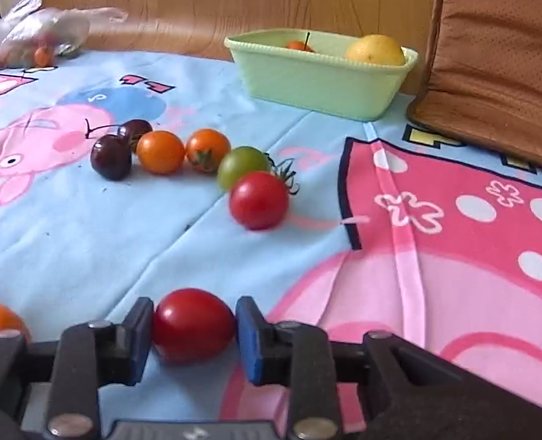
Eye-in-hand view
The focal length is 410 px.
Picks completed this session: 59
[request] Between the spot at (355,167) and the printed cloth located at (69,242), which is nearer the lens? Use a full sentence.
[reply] For the printed cloth located at (69,242) versus the spot at (355,167), closer to the camera is the printed cloth located at (69,242).
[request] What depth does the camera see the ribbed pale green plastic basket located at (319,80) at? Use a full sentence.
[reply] The ribbed pale green plastic basket located at (319,80) lies at roughly 331 mm from the camera.
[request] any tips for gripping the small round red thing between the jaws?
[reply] Close slowly with light force so the soft skin doesn't split or get squashed.
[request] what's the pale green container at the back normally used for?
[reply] holding fruit or small items
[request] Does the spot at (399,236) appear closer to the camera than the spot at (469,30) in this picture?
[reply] Yes.
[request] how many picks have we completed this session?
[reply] We've completed 59 picks this session.
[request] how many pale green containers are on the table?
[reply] just one
